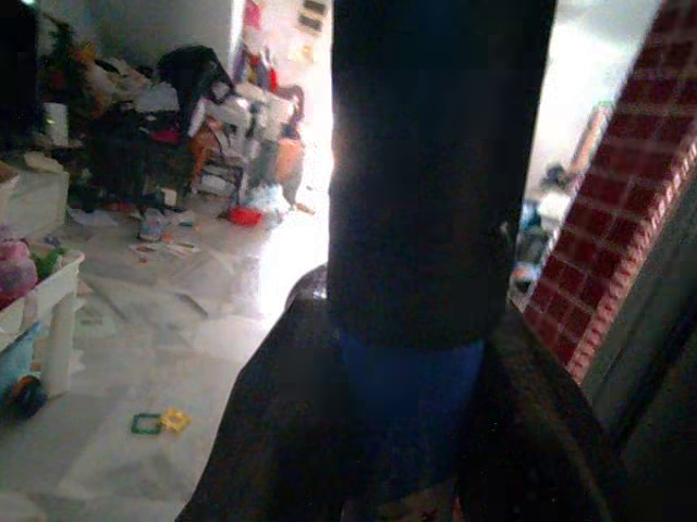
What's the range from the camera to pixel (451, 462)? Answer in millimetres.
Around 69 mm.
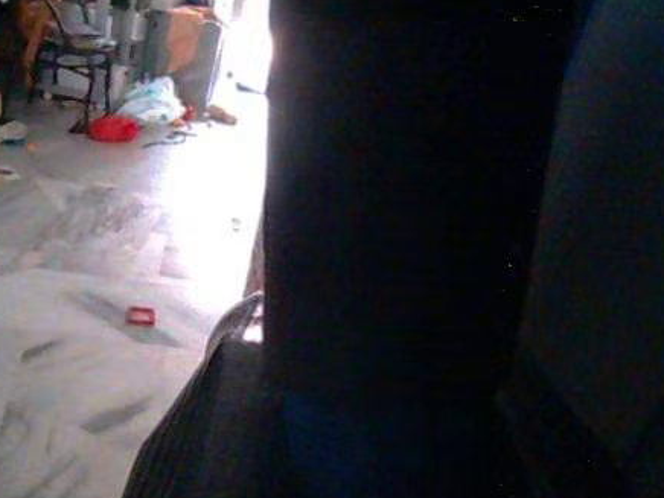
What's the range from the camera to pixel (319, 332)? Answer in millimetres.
Around 63 mm.
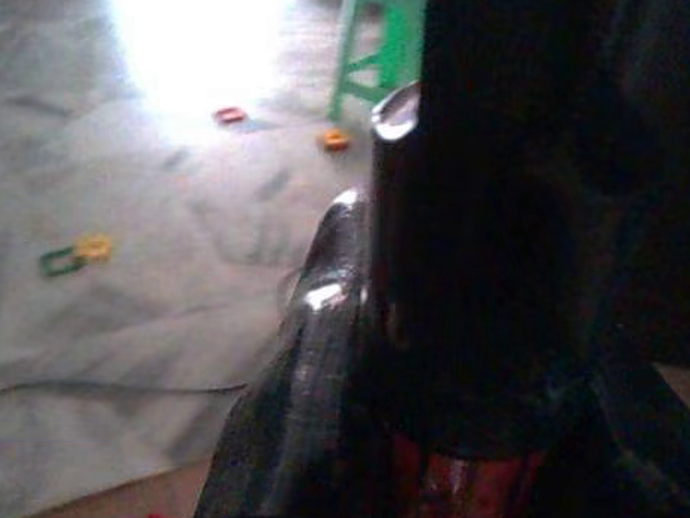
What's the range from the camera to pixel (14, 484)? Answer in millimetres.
Around 919 mm.
